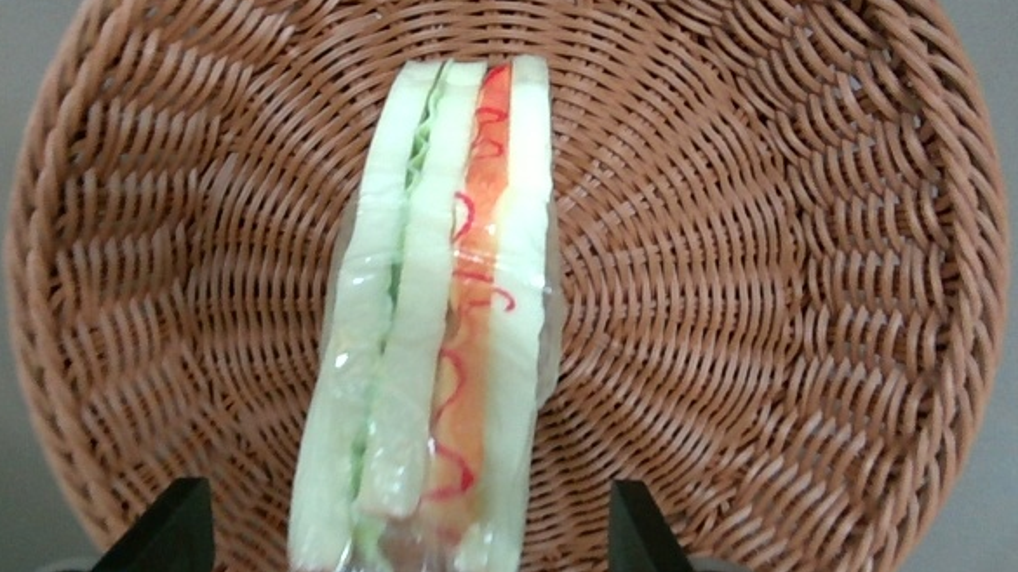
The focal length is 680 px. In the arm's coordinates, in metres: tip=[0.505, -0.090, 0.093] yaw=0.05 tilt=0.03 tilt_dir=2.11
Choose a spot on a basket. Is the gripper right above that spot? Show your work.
Basket: at (780, 183)
Where the gripper would land: (415, 490)
Error right in the image ≈ 0.122 m
Error up in the image ≈ 0.072 m
Image right, in the arm's axes = (cos(yaw), sin(yaw)) = (cos(0.05), sin(0.05)) = (0.999, 0.050)
Image up, in the arm's axes = (-sin(yaw), cos(yaw)) = (-0.050, 0.999)
Move = error right · image right + error up · image up = 0.122 · (0.999, 0.050) + 0.072 · (-0.050, 0.999) = (0.118, 0.078) m
Goal = tip + move = (0.505, -0.090) + (0.118, 0.078) = (0.623, -0.012) m
Distance to move = √(0.118² + 0.078²) = 0.141 m
Lined up (within 0.02 m)? 0.141 ≥ 0.02, so no
